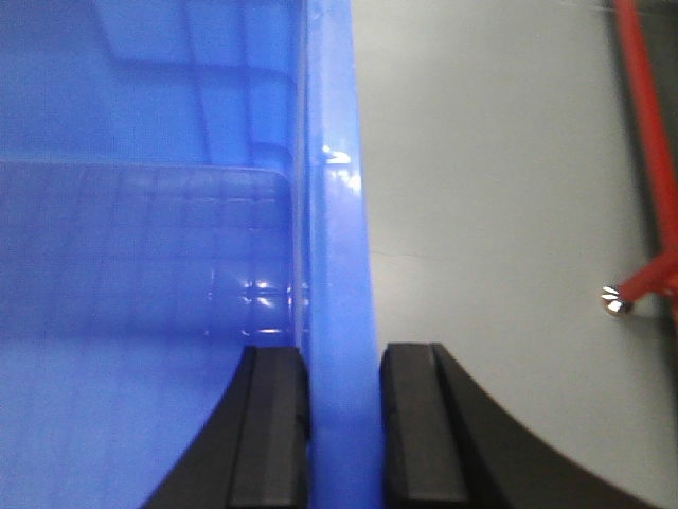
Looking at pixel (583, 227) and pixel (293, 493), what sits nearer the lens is pixel (293, 493).
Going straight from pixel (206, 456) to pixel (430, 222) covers 139cm.
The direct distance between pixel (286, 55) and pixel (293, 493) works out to 22cm.
